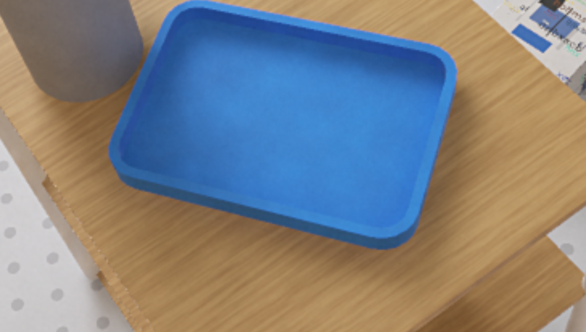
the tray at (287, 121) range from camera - 62 cm
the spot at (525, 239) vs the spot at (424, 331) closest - the spot at (525, 239)
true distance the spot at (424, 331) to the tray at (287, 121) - 20 cm
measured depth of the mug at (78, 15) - 57 cm
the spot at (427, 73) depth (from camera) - 63 cm
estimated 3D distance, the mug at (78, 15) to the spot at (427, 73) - 20 cm
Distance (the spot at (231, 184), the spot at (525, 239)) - 16 cm
